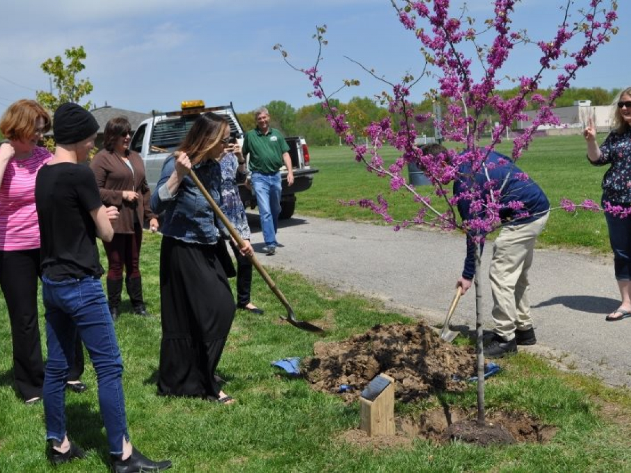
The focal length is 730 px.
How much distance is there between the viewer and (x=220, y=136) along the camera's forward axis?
4897mm

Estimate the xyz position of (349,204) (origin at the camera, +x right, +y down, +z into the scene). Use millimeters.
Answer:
(212, -198, 4528)

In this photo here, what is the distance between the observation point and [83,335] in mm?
3822

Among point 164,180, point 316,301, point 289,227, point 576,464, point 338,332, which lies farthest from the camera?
point 289,227

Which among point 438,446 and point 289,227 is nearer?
point 438,446

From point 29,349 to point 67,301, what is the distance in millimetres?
1520

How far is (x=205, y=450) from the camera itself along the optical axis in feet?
13.7

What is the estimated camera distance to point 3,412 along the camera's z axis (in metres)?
4.86

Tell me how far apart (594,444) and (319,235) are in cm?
885

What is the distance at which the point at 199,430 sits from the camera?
4385mm

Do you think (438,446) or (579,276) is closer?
(438,446)

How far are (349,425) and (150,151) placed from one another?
10.4m

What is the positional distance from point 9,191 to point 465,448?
320 cm

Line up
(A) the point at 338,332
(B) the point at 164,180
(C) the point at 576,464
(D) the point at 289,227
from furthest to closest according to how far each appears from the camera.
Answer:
(D) the point at 289,227 > (A) the point at 338,332 > (B) the point at 164,180 > (C) the point at 576,464

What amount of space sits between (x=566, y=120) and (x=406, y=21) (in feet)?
4.47

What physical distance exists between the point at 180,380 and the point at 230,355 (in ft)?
3.24

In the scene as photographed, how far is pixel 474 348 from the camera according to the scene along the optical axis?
19.0 ft

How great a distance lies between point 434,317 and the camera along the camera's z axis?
7.03 metres

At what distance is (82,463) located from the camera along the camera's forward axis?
404cm

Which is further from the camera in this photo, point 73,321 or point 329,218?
point 329,218

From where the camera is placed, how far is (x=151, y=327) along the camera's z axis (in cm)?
700

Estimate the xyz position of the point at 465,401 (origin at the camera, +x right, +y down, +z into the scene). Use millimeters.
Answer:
(958, 1056, 4701)

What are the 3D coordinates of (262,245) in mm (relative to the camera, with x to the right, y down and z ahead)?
(-854, 152, 11725)
